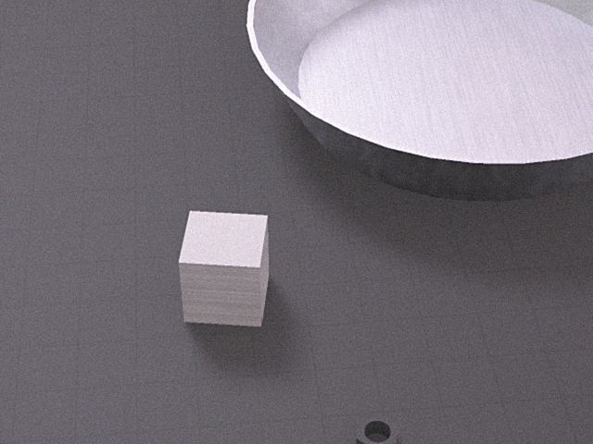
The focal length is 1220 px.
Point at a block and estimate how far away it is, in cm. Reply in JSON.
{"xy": [224, 268], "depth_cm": 51.9}
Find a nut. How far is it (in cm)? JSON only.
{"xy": [377, 427], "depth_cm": 49.7}
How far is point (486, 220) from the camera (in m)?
0.59
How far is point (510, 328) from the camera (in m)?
0.54
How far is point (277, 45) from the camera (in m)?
0.66
